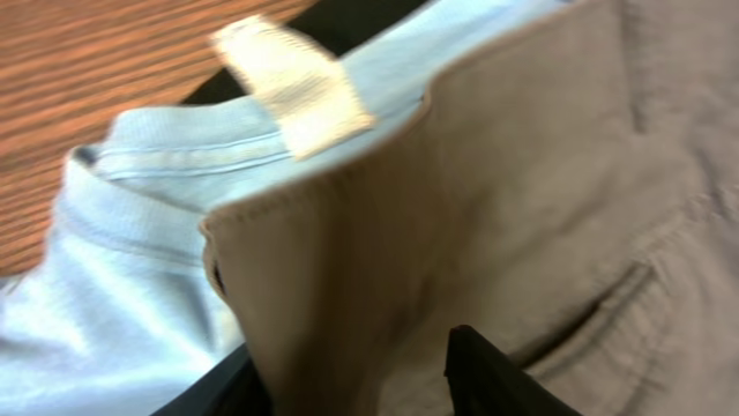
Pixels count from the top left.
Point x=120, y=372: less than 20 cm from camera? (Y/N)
Y
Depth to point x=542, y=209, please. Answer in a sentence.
It's 13.8 cm away.
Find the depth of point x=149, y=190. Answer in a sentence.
It's 11.7 cm away.
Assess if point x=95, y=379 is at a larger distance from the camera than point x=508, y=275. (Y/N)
N
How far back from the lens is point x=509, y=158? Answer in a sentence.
It's about 13.6 cm away.
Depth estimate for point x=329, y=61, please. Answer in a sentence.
The camera is 12.1 cm from point x=329, y=61.
